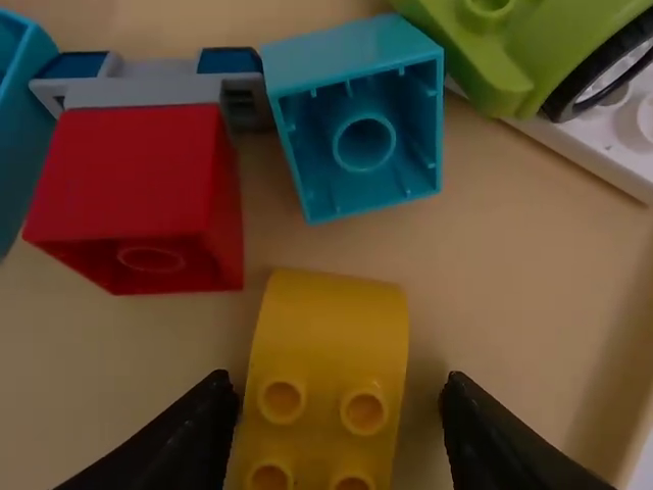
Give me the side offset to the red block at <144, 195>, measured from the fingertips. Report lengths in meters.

Left: 0.033 m

